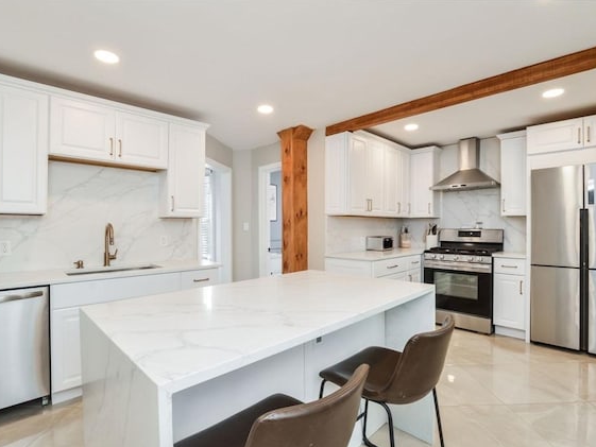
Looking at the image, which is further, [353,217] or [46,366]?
[353,217]

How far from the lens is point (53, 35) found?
1875 mm

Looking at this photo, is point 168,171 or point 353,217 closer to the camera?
point 168,171

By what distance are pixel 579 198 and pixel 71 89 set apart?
15.1ft

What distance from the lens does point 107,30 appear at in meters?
1.83

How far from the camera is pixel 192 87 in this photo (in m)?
2.62

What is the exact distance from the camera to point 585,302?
9.95ft

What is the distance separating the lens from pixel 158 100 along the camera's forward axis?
2879 mm

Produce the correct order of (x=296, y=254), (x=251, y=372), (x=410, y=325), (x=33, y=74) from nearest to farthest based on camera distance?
(x=251, y=372), (x=410, y=325), (x=33, y=74), (x=296, y=254)

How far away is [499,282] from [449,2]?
3.01 meters

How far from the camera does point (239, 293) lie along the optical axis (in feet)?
5.43

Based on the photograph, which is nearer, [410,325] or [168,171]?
[410,325]

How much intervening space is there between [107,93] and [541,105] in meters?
3.93

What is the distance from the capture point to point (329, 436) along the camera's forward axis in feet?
2.60

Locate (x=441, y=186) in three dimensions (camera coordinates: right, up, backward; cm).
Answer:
(189, 49, -429)

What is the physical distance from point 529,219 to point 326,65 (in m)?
2.68

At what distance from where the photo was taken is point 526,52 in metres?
2.14

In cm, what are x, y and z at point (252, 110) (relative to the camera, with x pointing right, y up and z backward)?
(-45, 111, -316)

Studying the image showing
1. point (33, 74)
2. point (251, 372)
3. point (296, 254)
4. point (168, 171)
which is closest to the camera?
point (251, 372)

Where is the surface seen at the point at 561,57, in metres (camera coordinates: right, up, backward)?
(1.76, 1.11, -2.19)

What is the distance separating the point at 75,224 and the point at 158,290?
3.09 feet

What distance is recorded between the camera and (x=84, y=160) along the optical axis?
2.62 m

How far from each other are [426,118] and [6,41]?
3.50 meters
